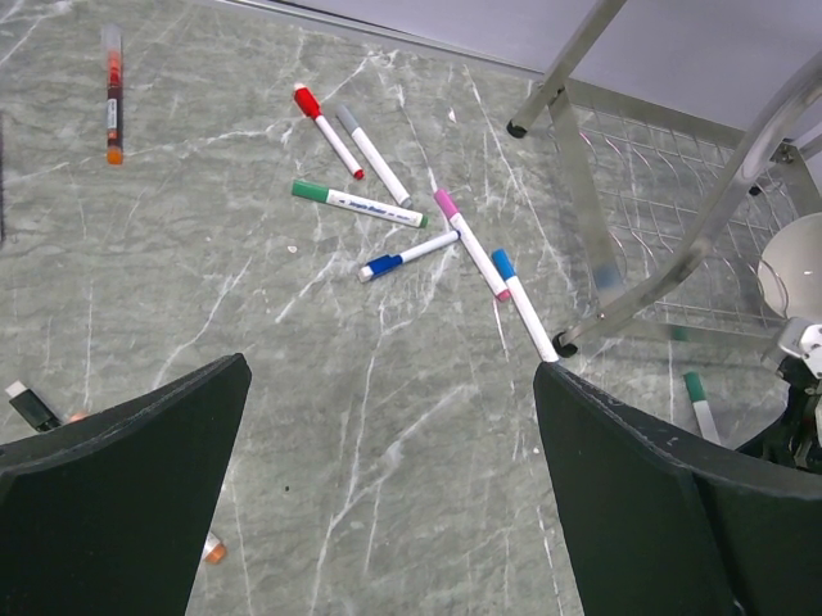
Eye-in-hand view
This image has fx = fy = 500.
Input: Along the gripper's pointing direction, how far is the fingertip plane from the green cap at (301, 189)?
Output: 0.27 metres
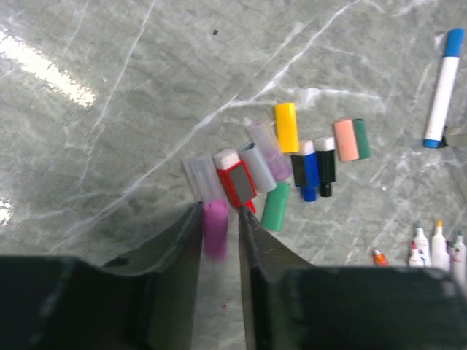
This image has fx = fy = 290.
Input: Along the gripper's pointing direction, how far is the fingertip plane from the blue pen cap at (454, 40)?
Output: 0.20 metres
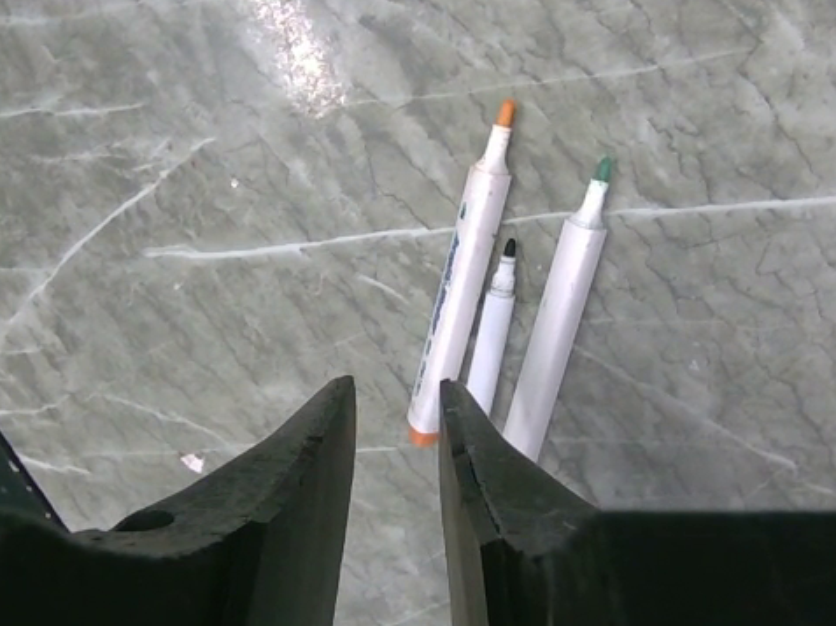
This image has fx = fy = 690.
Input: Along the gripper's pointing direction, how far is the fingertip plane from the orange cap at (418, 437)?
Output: 0.03 metres
